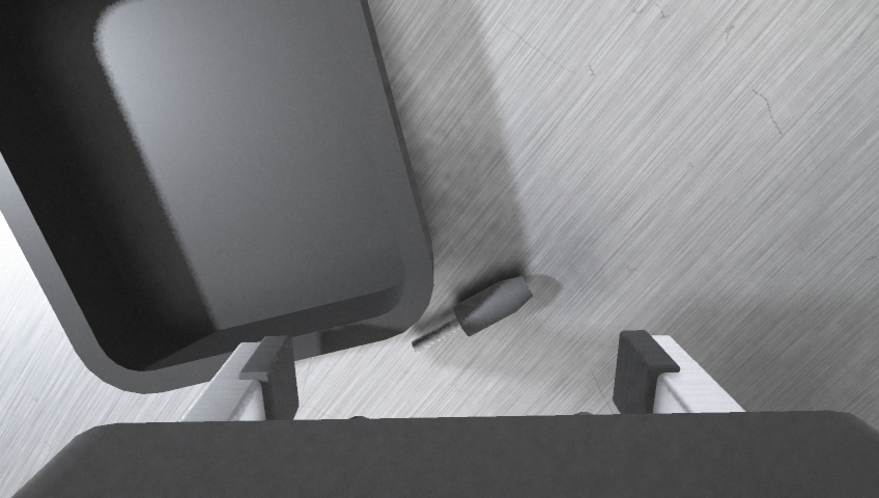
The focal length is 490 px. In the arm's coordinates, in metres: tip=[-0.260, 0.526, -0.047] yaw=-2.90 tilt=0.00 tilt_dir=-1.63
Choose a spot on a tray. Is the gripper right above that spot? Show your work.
Tray: pixel (207, 181)
Going straight down, the gripper lands at: (451, 312)
Error right in the image ~ -0.072 m
Error up in the image ~ 0.045 m
Image right, in the arm's axes = (cos(yaw), sin(yaw)) = (cos(-2.90), sin(-2.90)) = (-0.971, -0.239)
Image up, in the arm's axes = (-sin(yaw), cos(yaw)) = (0.239, -0.971)
Move = error right * image right + error up * image up = -0.072 * (-0.971, -0.239) + 0.045 * (0.239, -0.971) = (0.081, -0.026) m
Goal = tip + move = (-0.260, 0.526) + (0.081, -0.026) = (-0.179, 0.500) m
Distance to move = sqrt(0.081**2 + (-0.026)**2) = 0.085 m
Lined up (within 0.02 m)? 0.085 >= 0.02, so no
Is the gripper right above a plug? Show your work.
Plug: pixel (480, 311)
Going straight down, the gripper lands at: (451, 312)
Error right in the image ~ 0.008 m
Error up in the image ~ 0.004 m
Image right, in the arm's axes = (cos(yaw), sin(yaw)) = (cos(-2.90), sin(-2.90)) = (-0.971, -0.239)
Image up, in the arm's axes = (-sin(yaw), cos(yaw)) = (0.239, -0.971)
Move = error right * image right + error up * image up = 0.008 * (-0.971, -0.239) + 0.004 * (0.239, -0.971) = (-0.007, -0.006) m
Goal = tip + move = (-0.260, 0.526) + (-0.007, -0.006) = (-0.267, 0.520) m
Distance to move = sqrt((-0.007)**2 + (-0.006)**2) = 0.009 m
Lined up (within 0.02 m)? 0.009 < 0.02, so yes
